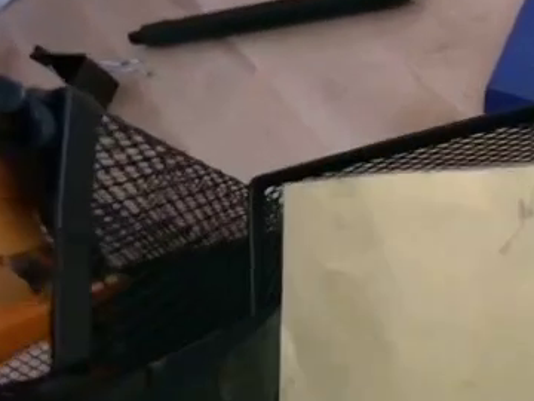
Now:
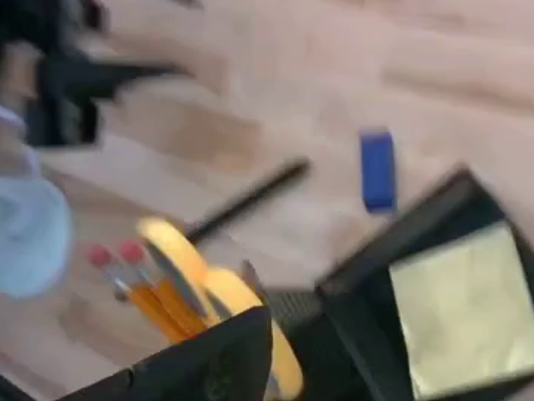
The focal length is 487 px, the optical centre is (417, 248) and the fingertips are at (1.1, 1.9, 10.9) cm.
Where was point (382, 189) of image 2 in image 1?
[527, 88]
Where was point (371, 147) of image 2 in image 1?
out of view
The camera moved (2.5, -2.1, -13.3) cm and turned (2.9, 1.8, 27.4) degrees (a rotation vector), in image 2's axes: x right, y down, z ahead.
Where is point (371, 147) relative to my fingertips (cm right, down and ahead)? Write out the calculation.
Match in image 1: out of view, so can't triangulate
Estimated depth ≈ 30.2 cm
Right of the camera = (x - centre x) · depth / focal length = (371 - 417) · 30.2 / 487 = -2.9 cm
Down from the camera = (y - centre y) · depth / focal length = (147 - 248) · 30.2 / 487 = -6.3 cm
Offset = (right, down, depth) - fingertips = (-2.9, -6.3, 30.2) - (1.1, 1.9, 10.9) = (-4.0, -8.2, 19.3) cm
Would closing now pinch that exact spot? no
